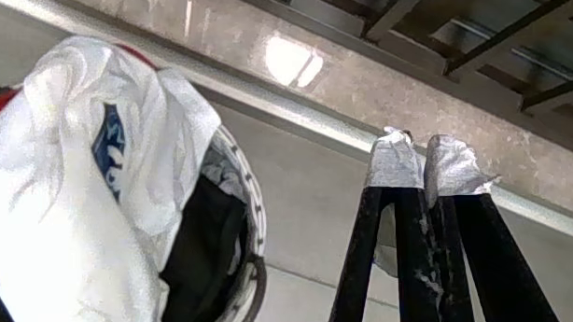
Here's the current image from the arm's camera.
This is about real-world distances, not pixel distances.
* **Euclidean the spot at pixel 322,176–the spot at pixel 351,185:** 0.058 m
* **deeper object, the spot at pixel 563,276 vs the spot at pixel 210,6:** the spot at pixel 563,276
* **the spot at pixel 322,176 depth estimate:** 1.149 m
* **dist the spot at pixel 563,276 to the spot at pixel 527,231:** 0.133 m
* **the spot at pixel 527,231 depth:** 1.223 m
